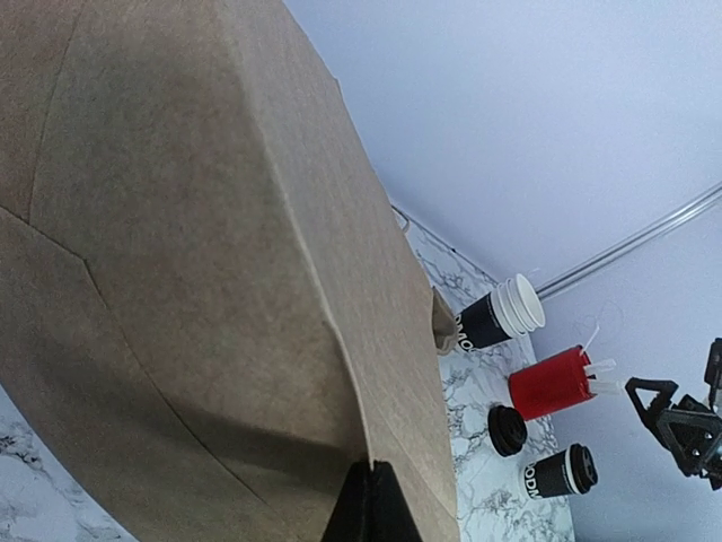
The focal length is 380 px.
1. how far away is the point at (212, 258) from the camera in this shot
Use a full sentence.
From the look of it, the point at (212, 258) is 0.067 m from the camera.
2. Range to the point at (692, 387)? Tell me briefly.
The depth of the point at (692, 387) is 0.616 m.
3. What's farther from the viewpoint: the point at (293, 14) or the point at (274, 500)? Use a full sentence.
Of the point at (293, 14) and the point at (274, 500), the more distant from the viewpoint is the point at (293, 14).
